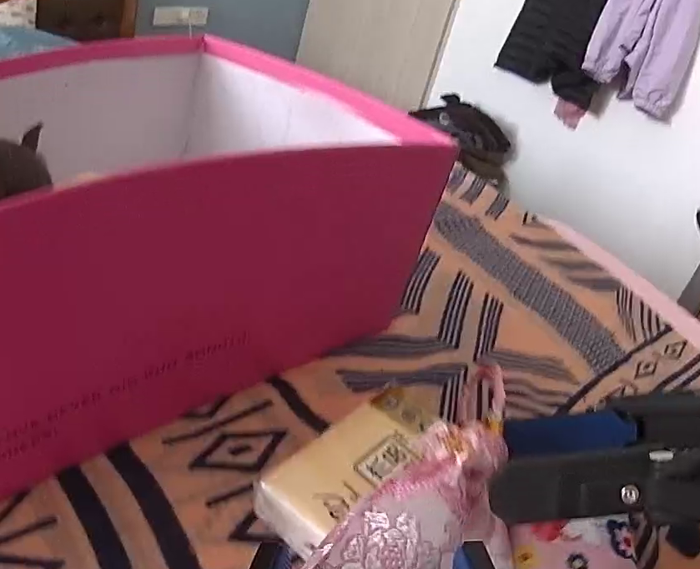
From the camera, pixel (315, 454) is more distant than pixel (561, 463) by 0.038 m.
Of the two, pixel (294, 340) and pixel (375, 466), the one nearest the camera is pixel (375, 466).
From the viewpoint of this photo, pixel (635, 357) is 0.317 m away.
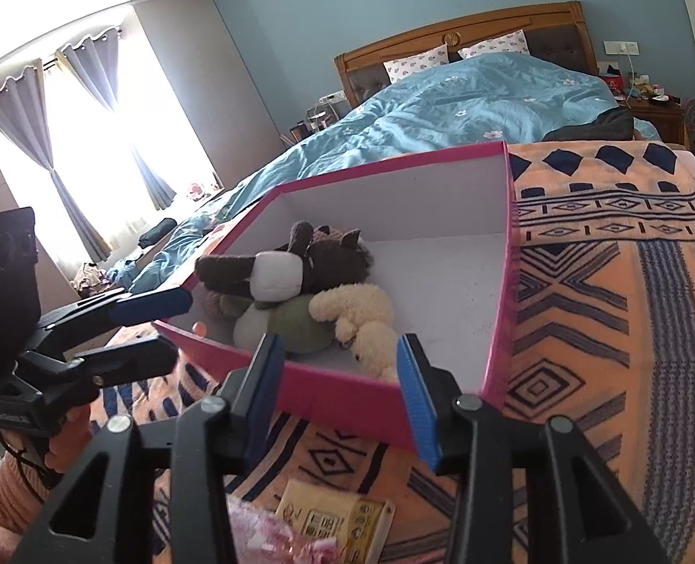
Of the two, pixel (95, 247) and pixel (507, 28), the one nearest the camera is pixel (507, 28).
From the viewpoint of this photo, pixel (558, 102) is 0.863 m away.
